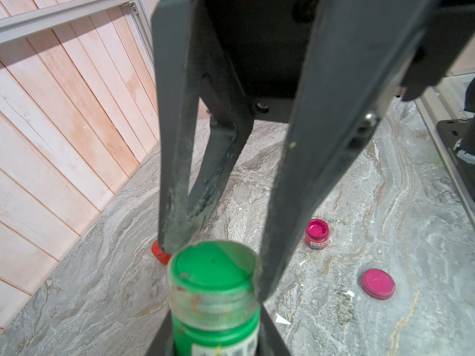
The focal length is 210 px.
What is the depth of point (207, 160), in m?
0.099
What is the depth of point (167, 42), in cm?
6.3
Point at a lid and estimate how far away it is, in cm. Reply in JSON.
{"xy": [377, 283], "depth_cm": 25.6}
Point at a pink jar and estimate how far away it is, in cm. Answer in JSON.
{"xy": [317, 229], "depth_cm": 31.4}
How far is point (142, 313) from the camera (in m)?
0.332
